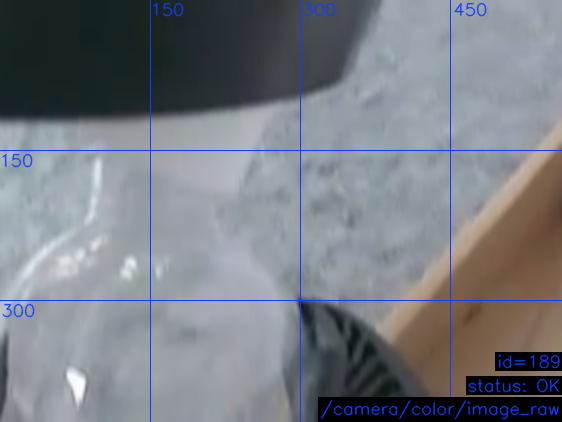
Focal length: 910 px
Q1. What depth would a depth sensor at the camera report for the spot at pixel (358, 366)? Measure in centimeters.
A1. 11.6

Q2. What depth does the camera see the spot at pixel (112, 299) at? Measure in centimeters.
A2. 11.6

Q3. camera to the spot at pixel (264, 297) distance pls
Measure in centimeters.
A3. 12.1

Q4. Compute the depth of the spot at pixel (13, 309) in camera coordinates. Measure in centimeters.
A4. 11.5

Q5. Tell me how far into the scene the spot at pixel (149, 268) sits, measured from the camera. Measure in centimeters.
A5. 11.8

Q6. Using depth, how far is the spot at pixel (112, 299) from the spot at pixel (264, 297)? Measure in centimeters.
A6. 2.0

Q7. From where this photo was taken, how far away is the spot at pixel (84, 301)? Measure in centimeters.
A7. 11.6

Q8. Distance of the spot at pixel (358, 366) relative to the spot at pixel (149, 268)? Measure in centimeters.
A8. 2.9

